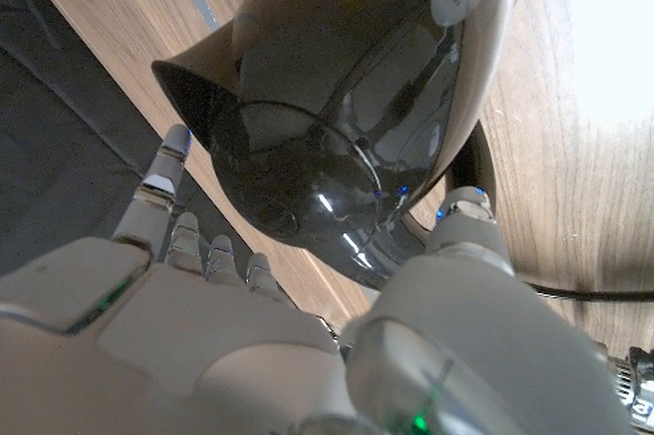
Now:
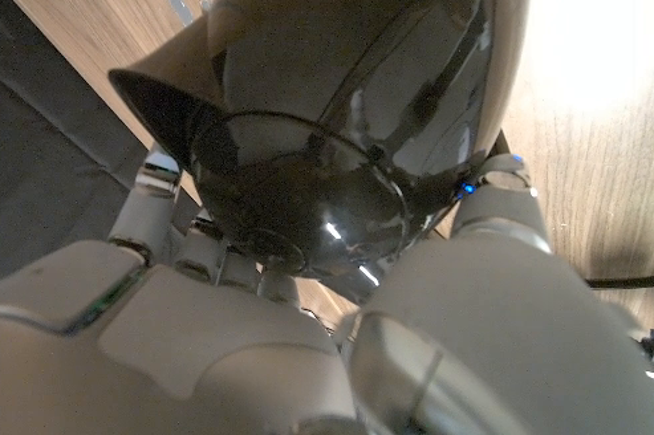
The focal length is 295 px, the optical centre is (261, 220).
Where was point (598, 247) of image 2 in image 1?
[610, 259]
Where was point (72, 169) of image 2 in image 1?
[104, 167]
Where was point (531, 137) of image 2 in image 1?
[539, 148]
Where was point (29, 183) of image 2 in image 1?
[67, 179]
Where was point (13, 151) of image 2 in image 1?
[55, 149]
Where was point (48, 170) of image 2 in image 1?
[83, 167]
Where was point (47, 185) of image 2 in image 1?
[81, 181]
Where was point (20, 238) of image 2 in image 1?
[56, 228]
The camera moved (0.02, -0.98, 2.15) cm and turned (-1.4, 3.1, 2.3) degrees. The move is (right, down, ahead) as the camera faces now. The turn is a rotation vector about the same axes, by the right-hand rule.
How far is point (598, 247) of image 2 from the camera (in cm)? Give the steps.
In image 1: (610, 259)
Lens distortion: small
Corrected for the turn = (610, 259) rotated by (1.4, -3.1, -2.3) degrees = (574, 237)
Parallax in x = 574 - 598 = -24 px
Pixels from centre = 574 - 261 = 313 px
Depth = (focal length * move right - pixels from centre * move ahead) / parallax = (295 * 0.02 - 313 * 2.15) / (-24) = (5.9 - 672.95) / (-24) = -667.05 / (-24) = 27.8 cm
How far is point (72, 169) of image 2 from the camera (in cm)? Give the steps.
In image 1: (104, 167)
Lens distortion: small
Corrected for the turn = (104, 167) rotated by (1.4, -3.1, -2.3) degrees = (80, 165)
Parallax in x = 80 - 72 = 8 px, too small to triangulate
Depth by eye ≈ 47.0 cm
